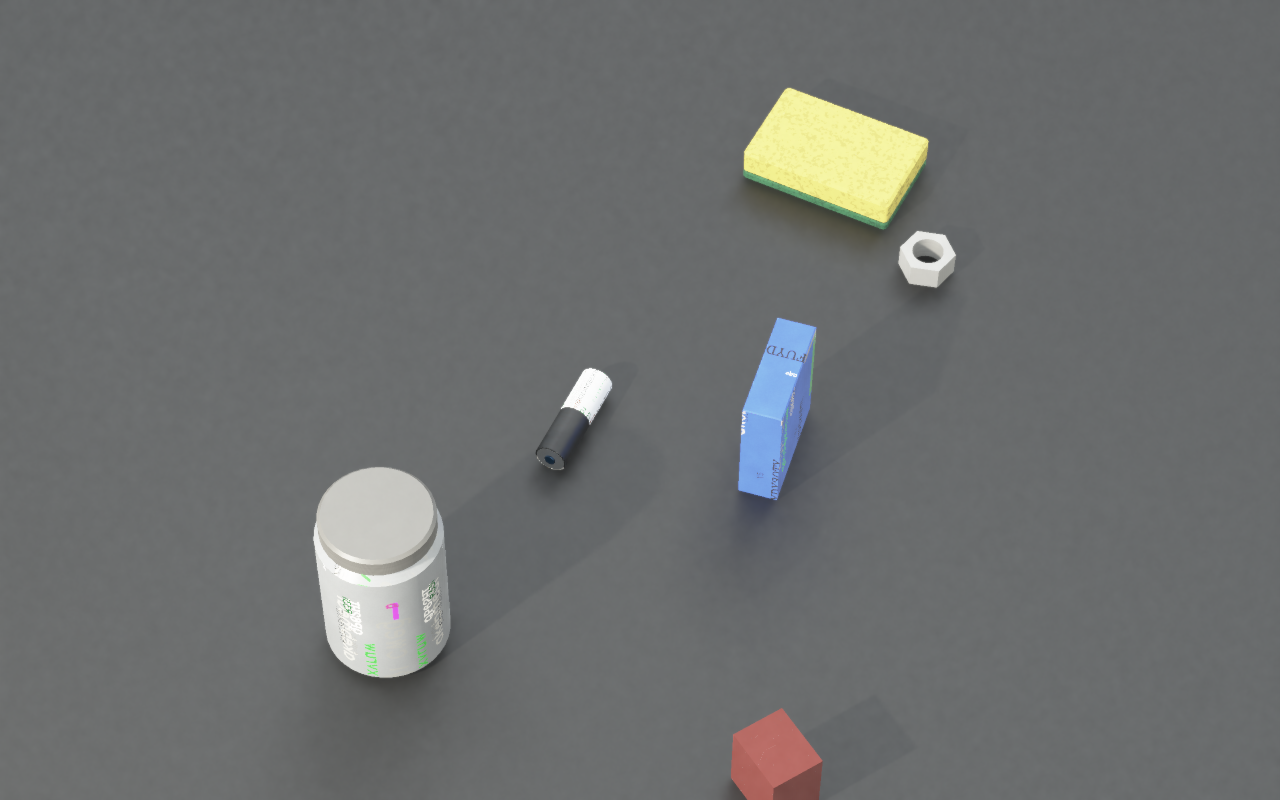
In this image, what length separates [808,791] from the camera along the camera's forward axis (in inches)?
69.83

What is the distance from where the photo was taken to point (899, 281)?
203.7cm

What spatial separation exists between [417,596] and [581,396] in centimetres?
22.3

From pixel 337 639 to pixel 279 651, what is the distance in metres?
0.048

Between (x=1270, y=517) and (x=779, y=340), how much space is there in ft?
1.075

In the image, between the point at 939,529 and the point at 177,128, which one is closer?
the point at 939,529

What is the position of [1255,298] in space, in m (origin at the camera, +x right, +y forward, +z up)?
(0.406, 2.030, 0.067)

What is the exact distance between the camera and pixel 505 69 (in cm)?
215.3

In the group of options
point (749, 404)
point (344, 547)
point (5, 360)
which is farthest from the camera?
point (5, 360)

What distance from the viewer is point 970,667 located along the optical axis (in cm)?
185.2

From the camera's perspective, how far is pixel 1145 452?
1.951 metres

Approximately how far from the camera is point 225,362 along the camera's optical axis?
199.2 cm

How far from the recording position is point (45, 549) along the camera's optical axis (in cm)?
190.1

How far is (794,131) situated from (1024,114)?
169 mm

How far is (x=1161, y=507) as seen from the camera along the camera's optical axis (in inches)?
75.80

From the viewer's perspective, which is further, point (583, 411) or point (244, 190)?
point (244, 190)

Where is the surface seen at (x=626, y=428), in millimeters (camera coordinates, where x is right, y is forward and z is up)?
(-9, 1961, -18)
